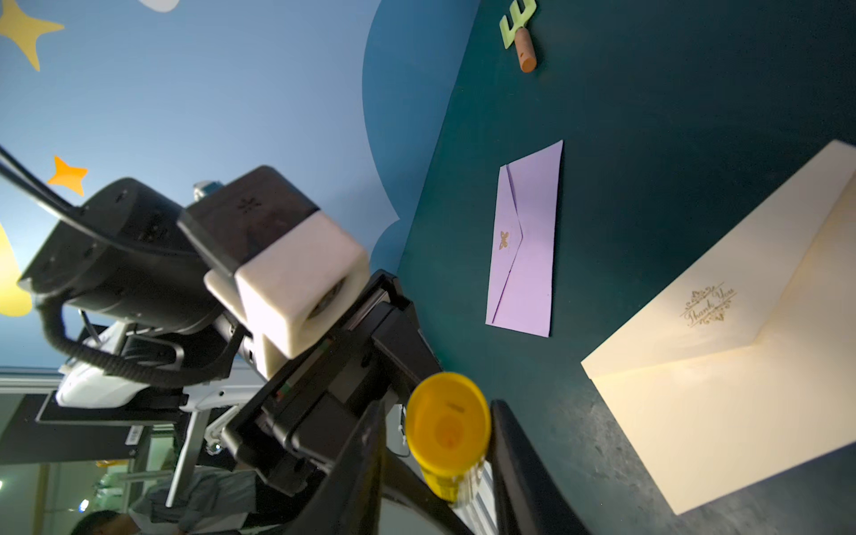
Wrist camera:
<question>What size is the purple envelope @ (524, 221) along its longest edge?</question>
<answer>close to 218 mm</answer>
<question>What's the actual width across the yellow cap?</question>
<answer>Something like 25 mm.</answer>
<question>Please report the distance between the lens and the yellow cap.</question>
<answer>I'd say 90 mm.</answer>
